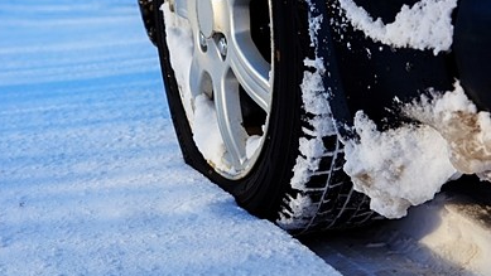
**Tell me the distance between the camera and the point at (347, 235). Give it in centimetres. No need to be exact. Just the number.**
169

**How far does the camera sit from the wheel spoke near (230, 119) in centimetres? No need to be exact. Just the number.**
175

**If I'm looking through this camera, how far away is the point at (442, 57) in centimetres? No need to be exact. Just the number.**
125

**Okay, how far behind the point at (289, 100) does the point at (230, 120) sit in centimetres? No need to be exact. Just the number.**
26

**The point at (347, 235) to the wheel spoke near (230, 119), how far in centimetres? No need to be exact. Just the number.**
27

